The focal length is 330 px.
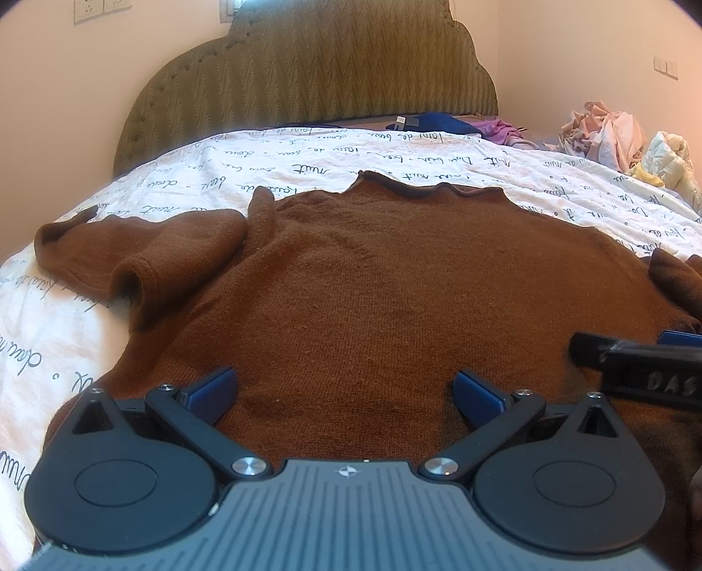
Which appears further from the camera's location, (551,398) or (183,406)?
(551,398)

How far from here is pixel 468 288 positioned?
0.646 feet

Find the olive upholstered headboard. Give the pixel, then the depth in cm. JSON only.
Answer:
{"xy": [316, 66], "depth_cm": 89.6}

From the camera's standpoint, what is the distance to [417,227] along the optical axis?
10.23 inches

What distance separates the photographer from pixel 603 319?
171mm

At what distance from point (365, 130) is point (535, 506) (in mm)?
550

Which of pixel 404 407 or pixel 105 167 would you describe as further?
pixel 105 167

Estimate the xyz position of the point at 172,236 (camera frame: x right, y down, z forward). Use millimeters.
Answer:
(-115, -39, 191)

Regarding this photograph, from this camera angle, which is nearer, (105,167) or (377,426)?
(377,426)

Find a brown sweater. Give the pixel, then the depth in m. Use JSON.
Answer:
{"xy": [386, 281], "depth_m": 0.200}

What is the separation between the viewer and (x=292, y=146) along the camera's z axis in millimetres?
448

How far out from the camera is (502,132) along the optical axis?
33.22 inches

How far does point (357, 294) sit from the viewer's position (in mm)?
190

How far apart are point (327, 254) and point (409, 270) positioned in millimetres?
56

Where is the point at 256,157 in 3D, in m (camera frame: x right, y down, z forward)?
(-0.125, -0.191, 0.415)

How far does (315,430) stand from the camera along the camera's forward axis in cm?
11.9

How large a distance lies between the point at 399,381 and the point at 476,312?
0.236 ft

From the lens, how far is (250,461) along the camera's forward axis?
6.2 cm

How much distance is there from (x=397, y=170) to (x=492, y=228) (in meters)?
0.169
